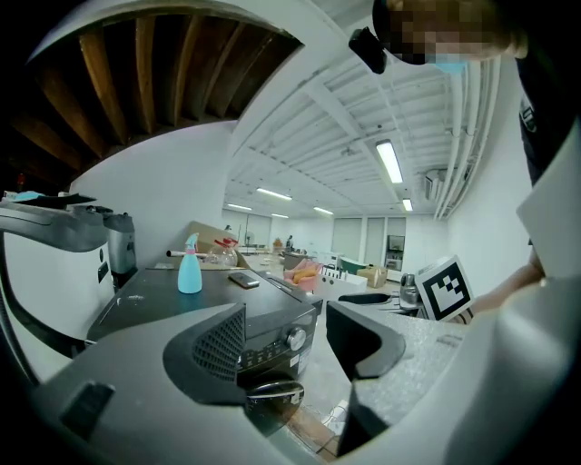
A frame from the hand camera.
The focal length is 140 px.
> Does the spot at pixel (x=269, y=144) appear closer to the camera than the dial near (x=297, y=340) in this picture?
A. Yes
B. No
B. No
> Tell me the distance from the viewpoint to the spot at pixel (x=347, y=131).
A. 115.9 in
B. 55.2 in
B. 55.2 in
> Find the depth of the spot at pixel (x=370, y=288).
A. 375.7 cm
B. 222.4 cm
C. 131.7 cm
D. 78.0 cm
A. 375.7 cm
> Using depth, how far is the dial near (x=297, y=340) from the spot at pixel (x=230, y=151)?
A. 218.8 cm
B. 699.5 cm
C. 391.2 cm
A. 218.8 cm
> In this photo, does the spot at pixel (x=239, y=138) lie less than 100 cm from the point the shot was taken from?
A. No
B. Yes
A. No
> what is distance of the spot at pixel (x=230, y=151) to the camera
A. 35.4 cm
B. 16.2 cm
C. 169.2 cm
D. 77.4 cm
C. 169.2 cm
